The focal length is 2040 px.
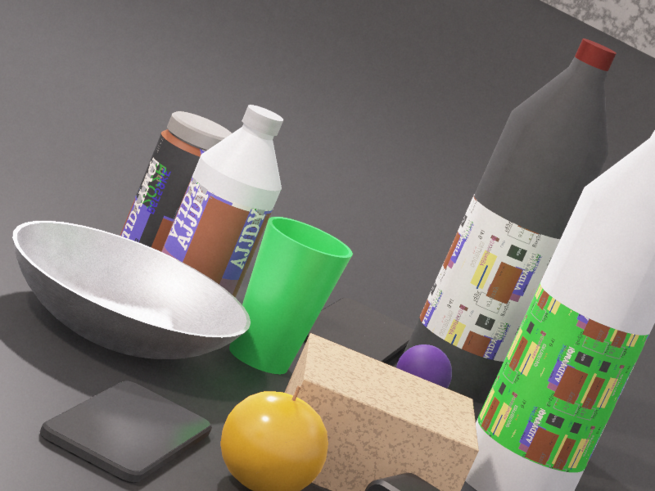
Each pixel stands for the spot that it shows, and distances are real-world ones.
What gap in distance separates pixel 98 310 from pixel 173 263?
0.179 m

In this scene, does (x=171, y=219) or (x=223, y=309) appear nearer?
(x=223, y=309)

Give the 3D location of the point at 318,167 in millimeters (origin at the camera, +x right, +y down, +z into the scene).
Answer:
(-11, -89, 2325)

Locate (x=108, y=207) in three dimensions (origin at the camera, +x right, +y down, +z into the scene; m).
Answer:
(-0.195, -0.034, 1.816)

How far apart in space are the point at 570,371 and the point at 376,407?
176 millimetres

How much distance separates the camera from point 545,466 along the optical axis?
1487mm

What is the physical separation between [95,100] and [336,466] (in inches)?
35.64

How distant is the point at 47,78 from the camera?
2.191m

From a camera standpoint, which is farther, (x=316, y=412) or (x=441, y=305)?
(x=441, y=305)

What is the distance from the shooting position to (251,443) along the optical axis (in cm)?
129.5

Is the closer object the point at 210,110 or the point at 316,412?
the point at 316,412

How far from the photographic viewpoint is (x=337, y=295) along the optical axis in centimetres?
184.9

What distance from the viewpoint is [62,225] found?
1.553 metres

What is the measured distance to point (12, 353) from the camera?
138.1 cm

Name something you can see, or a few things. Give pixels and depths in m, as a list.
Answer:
- phone (362, 330): 1.746 m
- bowl (127, 291): 1.567 m

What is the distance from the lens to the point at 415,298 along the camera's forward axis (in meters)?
1.952

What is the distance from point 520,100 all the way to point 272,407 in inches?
87.76

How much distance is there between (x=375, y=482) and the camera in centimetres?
131.5
